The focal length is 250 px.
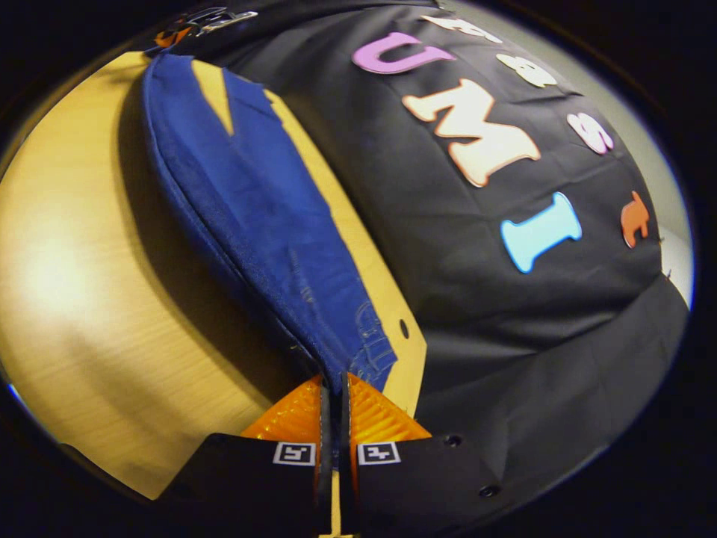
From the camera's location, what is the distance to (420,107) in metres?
0.518

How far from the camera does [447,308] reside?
0.721 meters

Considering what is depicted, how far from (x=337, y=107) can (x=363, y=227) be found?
17.07 inches

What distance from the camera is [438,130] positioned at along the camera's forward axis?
0.544 meters

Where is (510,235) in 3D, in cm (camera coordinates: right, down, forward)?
(44.9, -11.2, 59.4)

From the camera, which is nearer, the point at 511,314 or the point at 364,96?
the point at 364,96

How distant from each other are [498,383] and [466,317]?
1.072 ft

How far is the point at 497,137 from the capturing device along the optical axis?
51.1cm

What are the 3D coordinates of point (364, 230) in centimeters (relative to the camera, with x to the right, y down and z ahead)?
(1.7, -12.6, 68.3)

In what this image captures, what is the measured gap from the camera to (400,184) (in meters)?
0.644

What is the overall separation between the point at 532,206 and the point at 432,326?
552mm

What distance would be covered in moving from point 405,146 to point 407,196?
168 millimetres

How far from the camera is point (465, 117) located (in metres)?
0.512

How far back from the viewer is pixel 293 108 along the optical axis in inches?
23.20

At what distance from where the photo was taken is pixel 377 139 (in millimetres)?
587

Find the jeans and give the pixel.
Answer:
[246, 202]

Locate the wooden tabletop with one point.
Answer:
[75,299]
